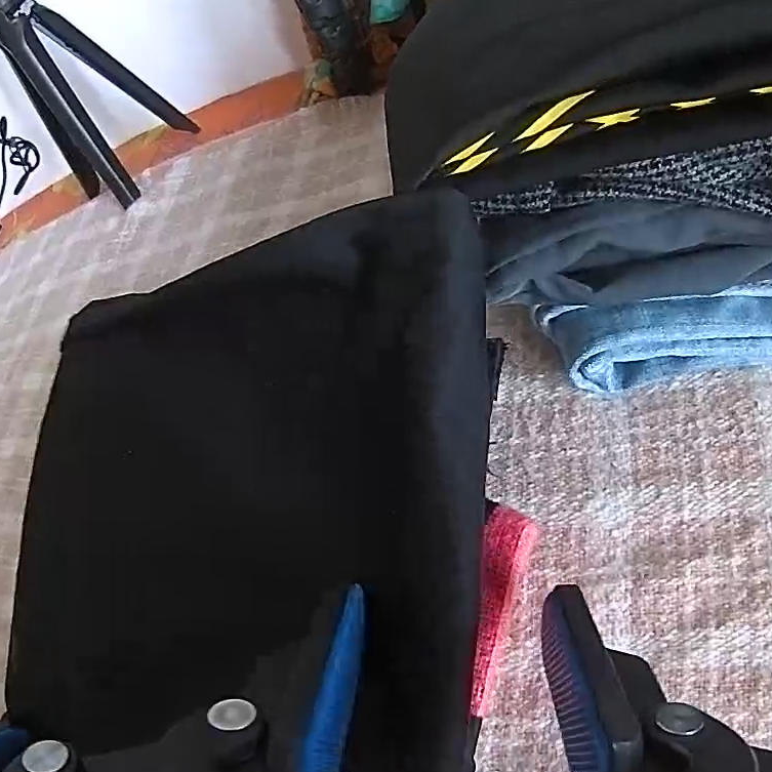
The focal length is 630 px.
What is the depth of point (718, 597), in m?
0.141
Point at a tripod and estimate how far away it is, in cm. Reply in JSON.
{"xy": [15, 15], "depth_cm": 25.7}
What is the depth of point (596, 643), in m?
0.095
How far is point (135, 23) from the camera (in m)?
0.344
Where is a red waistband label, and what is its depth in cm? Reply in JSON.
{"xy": [501, 594], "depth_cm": 15.3}
